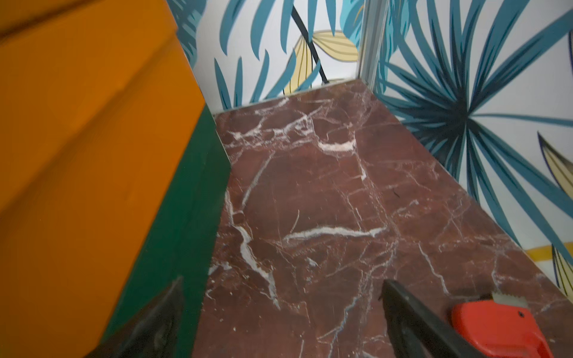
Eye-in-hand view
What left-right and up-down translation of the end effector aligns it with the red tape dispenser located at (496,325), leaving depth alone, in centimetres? Right by 18 cm, down by 9 cm.
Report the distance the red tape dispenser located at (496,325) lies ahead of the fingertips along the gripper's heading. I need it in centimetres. 4 cm.
